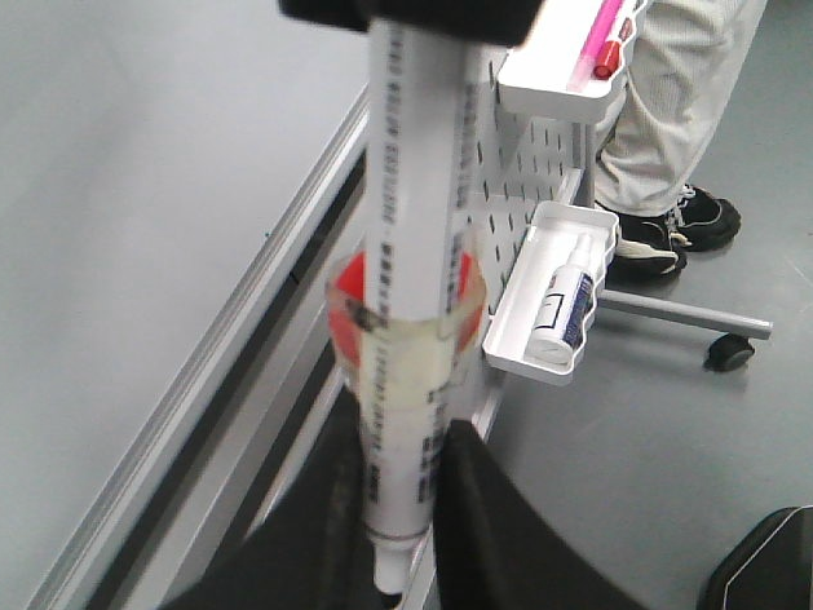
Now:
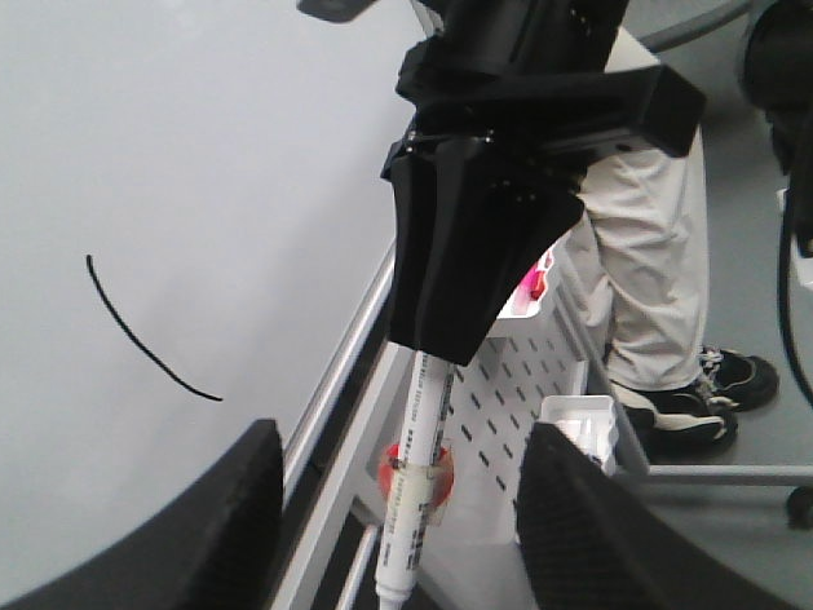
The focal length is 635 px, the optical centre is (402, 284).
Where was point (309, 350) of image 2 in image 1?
[340, 69]
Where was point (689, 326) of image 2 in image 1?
[690, 152]
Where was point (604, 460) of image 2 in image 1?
[596, 281]
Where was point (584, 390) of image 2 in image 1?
[573, 201]
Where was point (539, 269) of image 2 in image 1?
[611, 38]
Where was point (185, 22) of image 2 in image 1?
out of view
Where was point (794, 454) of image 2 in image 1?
[730, 302]
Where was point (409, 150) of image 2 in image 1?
moved
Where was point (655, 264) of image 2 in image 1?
[689, 72]
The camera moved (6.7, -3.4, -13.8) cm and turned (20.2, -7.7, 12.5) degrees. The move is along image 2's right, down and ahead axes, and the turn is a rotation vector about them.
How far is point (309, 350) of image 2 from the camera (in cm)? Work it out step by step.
In image 1: (340, 69)
Lens distortion: small
Corrected for the turn = (340, 69) rotated by (-20.2, 7.7, -12.5) degrees = (408, 308)
Shift in x = 408 - 309 = 99 px
Pixels from centre = 408 - 402 = 6 px
Depth = (focal length · move right - pixels from centre · move ahead) / shift = (635 · 6.7 - 6 · (-13.8)) / 99 = (4254.5 - (-82.8)) / 99 = 4337.3 / 99 = 43.8 cm
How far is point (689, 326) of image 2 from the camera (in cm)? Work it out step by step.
In image 1: (690, 152)
Lens distortion: small
Corrected for the turn = (690, 152) rotated by (-20.2, 7.7, -12.5) degrees = (777, 304)
Shift in x = 777 - 689 = 88 px
Pixels from centre = 777 - 402 = 375 px
Depth = (focal length · move right - pixels from centre · move ahead) / shift = (635 · 6.7 - 375 · (-13.8)) / 88 = (4254.5 - (-5175)) / 88 = 9429.5 / 88 = 107.2 cm
